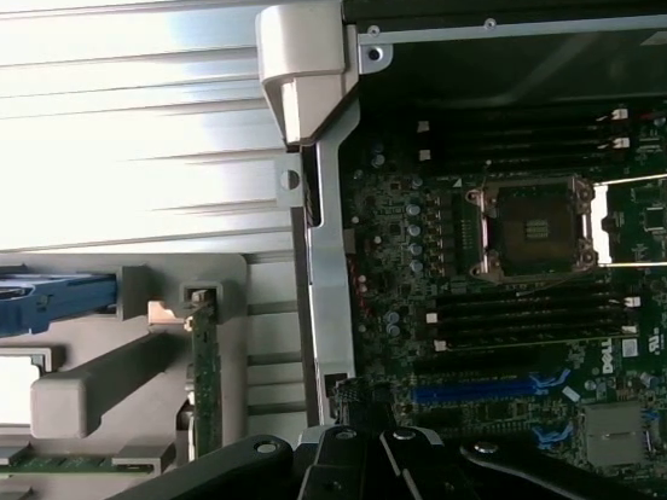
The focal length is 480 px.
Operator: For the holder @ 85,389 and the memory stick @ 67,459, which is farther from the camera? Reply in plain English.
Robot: the memory stick
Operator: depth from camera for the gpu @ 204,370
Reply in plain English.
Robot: It's 30.8 cm away.
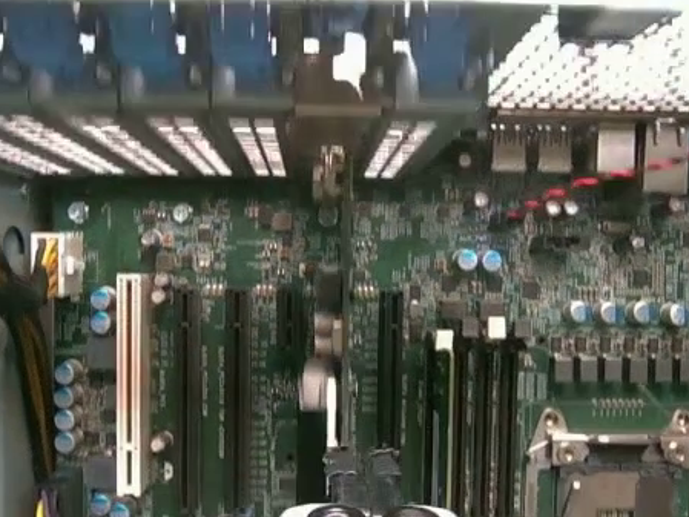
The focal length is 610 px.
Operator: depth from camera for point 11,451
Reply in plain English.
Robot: It's 21.8 cm away.
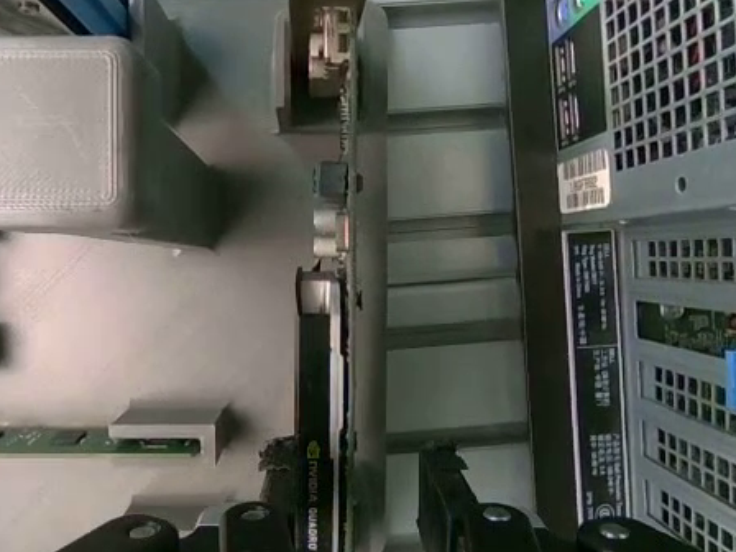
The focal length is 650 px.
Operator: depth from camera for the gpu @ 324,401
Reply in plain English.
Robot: It's 16.2 cm away.
